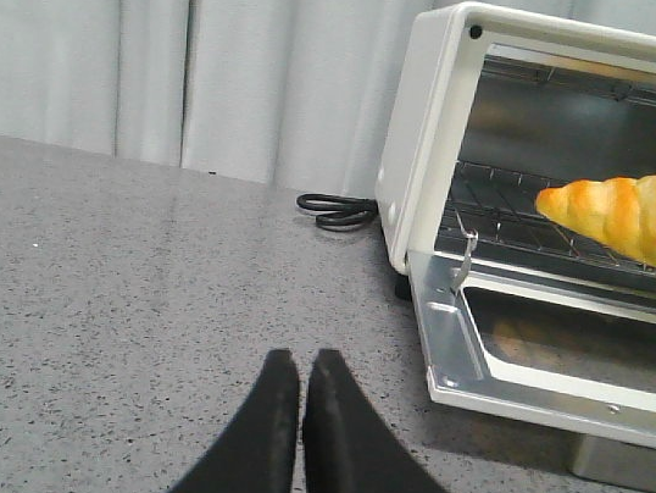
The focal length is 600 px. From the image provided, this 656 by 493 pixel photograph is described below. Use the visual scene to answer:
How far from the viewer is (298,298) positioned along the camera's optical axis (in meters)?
0.409

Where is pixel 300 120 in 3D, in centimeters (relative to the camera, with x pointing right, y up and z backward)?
(-3.1, 14.2, -66.8)

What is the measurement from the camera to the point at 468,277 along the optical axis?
392mm

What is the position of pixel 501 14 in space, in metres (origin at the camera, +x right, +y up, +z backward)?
(0.102, 0.137, -0.355)

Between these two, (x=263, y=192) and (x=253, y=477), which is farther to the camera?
(x=263, y=192)

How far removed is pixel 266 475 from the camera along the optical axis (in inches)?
2.85

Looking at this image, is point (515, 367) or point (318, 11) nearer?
point (515, 367)

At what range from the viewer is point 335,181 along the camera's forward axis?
0.689 m

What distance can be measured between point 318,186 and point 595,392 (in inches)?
17.52

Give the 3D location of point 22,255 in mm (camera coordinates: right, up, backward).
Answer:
(-199, -6, -389)

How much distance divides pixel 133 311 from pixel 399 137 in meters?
0.262

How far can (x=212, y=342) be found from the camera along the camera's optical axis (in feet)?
1.101

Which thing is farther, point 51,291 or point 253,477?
point 51,291

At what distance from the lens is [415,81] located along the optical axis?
0.472 m

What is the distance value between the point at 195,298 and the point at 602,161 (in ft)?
1.168

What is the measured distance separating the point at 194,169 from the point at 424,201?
0.347 m

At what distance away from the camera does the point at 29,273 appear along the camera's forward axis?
1.206 ft

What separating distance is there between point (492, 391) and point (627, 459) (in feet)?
0.223

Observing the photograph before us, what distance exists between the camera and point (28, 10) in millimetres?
609

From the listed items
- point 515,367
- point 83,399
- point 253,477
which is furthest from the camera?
point 515,367

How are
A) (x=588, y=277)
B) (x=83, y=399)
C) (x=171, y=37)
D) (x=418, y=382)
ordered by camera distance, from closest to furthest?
(x=83, y=399)
(x=418, y=382)
(x=588, y=277)
(x=171, y=37)

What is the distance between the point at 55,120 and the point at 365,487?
671 mm

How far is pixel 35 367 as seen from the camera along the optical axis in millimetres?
284
